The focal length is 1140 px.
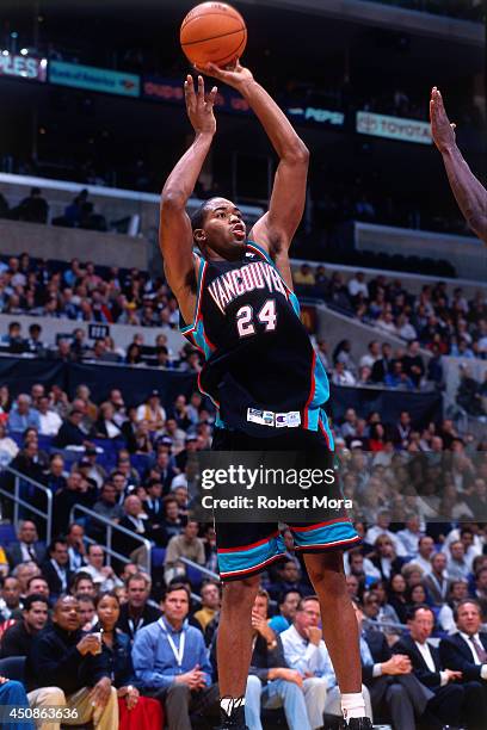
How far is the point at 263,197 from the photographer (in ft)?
95.6

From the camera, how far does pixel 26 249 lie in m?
22.0

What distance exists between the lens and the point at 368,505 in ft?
47.4

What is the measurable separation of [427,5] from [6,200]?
38.9ft

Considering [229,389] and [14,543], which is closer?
[229,389]

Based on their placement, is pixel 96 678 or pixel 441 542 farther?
pixel 441 542

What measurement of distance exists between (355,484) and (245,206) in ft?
42.2

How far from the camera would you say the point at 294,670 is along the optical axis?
9.01 metres

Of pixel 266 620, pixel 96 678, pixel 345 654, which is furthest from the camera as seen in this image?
pixel 266 620

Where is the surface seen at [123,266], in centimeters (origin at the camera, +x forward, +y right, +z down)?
(2294, -241, -198)

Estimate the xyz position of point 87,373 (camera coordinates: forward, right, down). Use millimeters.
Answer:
(15852, -2163, 124)

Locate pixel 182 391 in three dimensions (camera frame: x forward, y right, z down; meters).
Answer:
(16.77, -0.90, 0.39)

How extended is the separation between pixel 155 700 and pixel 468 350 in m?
14.9

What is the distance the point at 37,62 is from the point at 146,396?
32.9 feet

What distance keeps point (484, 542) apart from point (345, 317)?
897cm

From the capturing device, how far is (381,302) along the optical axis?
23.6 meters

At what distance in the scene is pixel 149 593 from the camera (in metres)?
11.1

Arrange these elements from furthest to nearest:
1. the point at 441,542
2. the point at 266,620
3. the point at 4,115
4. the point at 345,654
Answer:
the point at 4,115 → the point at 441,542 → the point at 266,620 → the point at 345,654

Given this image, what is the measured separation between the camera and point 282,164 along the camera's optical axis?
5.39m

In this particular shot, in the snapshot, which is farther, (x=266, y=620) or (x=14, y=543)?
(x=14, y=543)

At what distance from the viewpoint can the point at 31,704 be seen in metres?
7.71

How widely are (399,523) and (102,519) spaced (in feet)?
13.9

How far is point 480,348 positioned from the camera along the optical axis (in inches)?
875
